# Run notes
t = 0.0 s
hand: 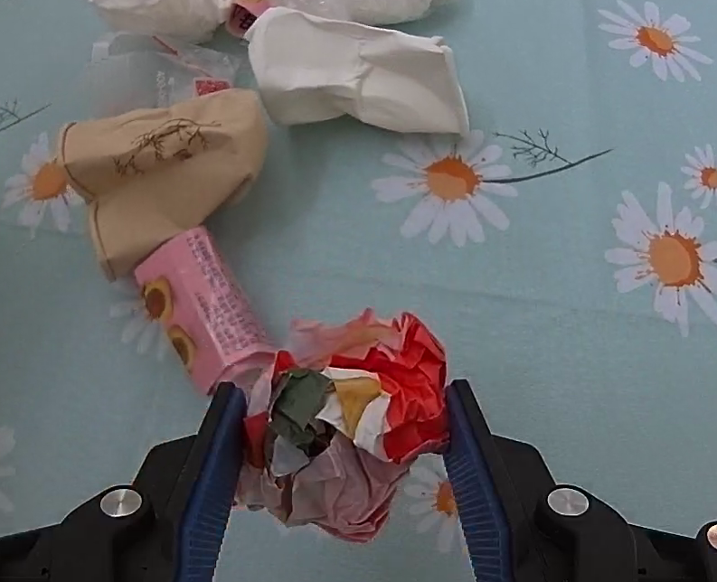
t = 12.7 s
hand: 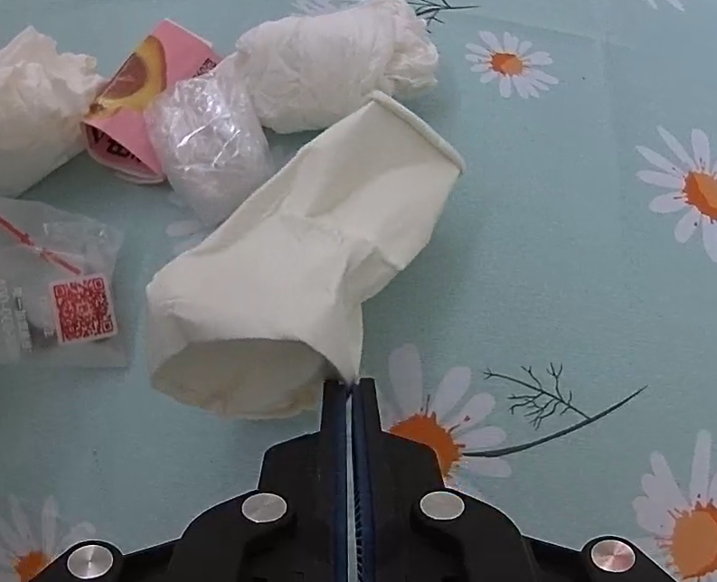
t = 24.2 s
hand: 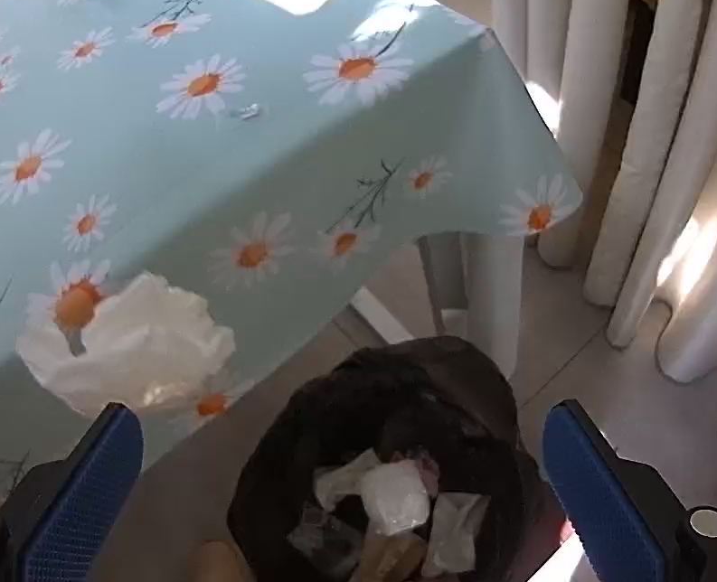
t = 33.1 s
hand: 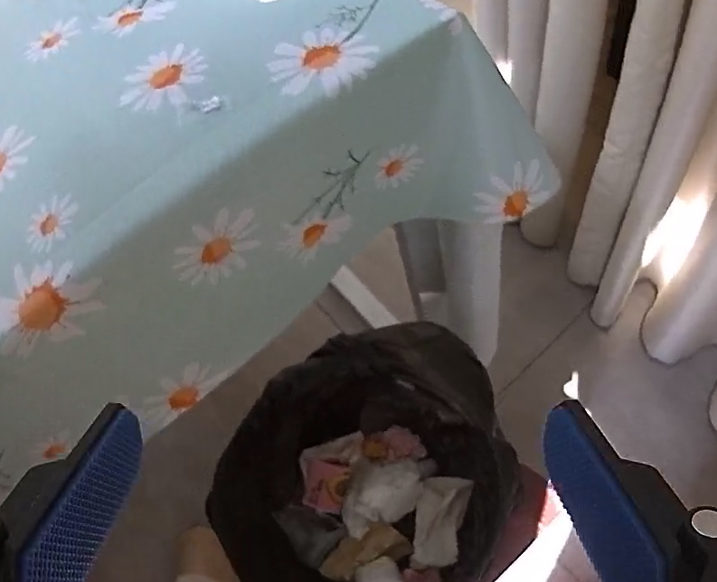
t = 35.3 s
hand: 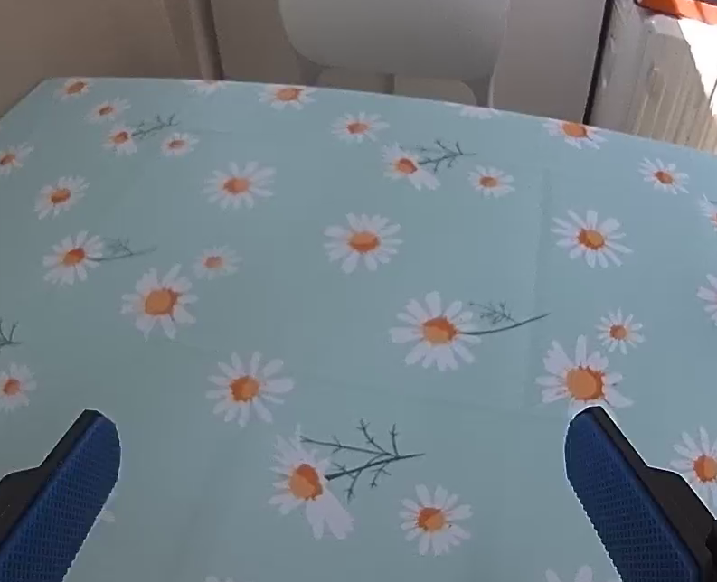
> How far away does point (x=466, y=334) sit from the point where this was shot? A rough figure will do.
370 millimeters
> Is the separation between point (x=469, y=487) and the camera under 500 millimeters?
Yep
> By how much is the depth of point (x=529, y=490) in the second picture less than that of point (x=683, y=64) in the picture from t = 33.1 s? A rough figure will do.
328 millimeters
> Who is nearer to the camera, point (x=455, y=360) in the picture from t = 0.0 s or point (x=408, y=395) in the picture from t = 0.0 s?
Point (x=408, y=395) in the picture from t = 0.0 s
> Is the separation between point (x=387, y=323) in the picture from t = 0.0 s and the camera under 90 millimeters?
Nope
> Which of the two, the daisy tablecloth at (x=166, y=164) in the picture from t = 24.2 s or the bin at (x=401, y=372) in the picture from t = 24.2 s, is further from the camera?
The bin
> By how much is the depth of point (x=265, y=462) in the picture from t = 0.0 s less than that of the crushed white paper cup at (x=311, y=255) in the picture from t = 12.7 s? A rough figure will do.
22 millimeters
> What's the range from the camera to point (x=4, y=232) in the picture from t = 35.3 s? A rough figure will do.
457 millimeters
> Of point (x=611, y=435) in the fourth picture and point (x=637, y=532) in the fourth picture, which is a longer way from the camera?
Point (x=611, y=435) in the fourth picture
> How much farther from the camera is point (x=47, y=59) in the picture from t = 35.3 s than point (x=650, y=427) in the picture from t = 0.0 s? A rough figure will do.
474 millimeters
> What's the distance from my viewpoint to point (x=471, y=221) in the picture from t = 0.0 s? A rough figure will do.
227 millimeters
